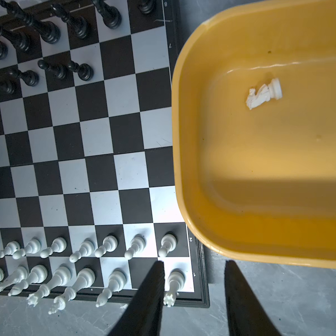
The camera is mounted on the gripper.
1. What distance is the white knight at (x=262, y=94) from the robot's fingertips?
15.0 centimetres.
